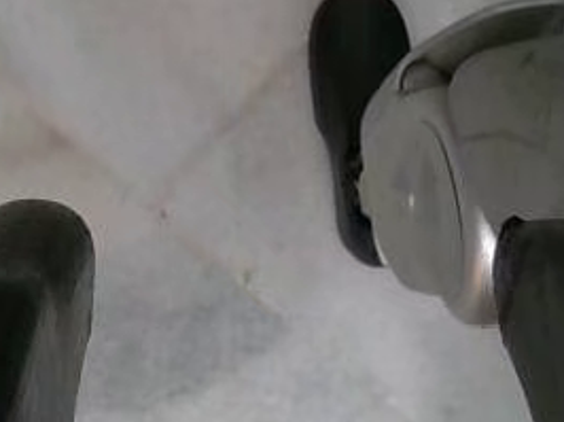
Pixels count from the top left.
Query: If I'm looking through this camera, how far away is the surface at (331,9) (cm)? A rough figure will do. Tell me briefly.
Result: Roughly 58 cm from the viewpoint.
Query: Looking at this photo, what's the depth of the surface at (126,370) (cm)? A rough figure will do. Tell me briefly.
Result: Somewhere near 64 cm.
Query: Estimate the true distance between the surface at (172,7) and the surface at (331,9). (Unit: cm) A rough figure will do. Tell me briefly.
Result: Approximately 11 cm.
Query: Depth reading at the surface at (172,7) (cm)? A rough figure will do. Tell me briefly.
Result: 59 cm from the camera.
